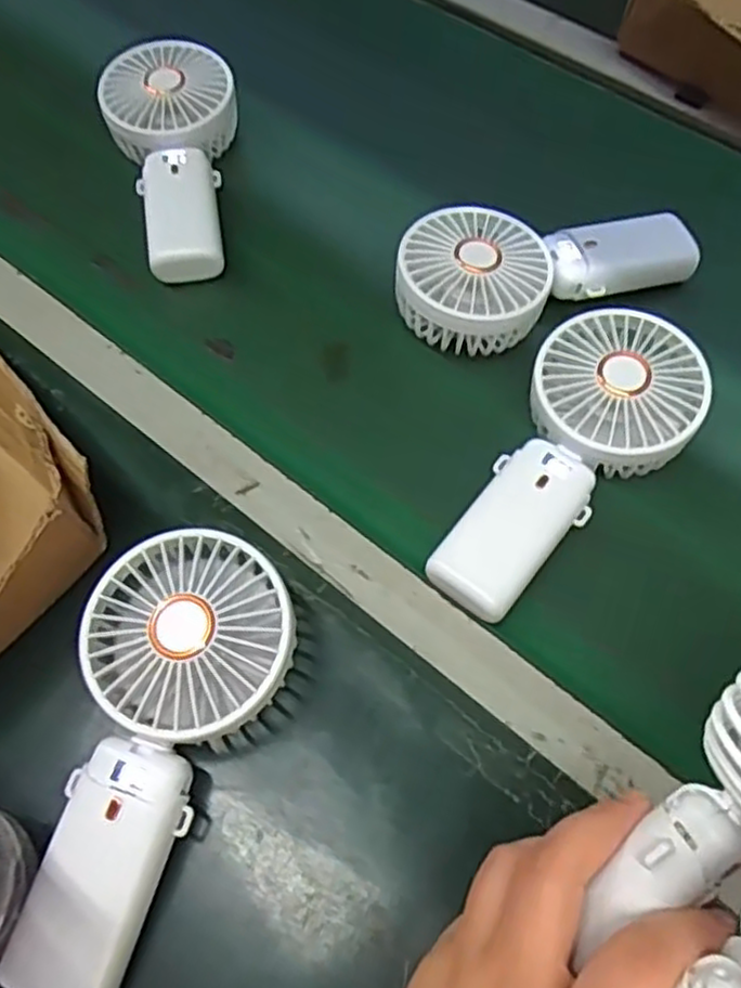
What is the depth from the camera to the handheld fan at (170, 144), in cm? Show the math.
Edge pixels: (148, 41), (221, 275)
Real size across the line of sight ~ 16.3 cm
Size in pixels = sqrt((221 - 148)**2 + (275 - 41)**2) = 245 px
Focal length ~ 770 px
Distance from the camera = focal length * real size / size in pixels = 770 * 16.3 / 245 = 51.2 cm
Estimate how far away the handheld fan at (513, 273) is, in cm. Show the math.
Edge pixels: (395, 258), (695, 272)
Real size across the line of sight ~ 18.1 cm
Size in pixels = sqrt((695 - 395)**2 + (272 - 258)**2) = 300 px
Distance from the camera = focal length * real size / size in pixels = 770 * 18.1 / 300 = 46.5 cm
